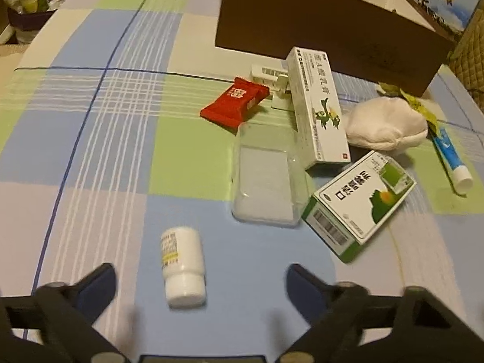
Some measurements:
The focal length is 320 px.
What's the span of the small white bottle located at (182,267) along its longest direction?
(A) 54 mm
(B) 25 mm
(A)
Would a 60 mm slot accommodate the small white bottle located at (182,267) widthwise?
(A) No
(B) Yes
(B)
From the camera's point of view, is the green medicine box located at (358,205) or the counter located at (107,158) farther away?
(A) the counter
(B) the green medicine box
(A)
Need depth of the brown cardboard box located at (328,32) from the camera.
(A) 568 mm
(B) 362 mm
(B)
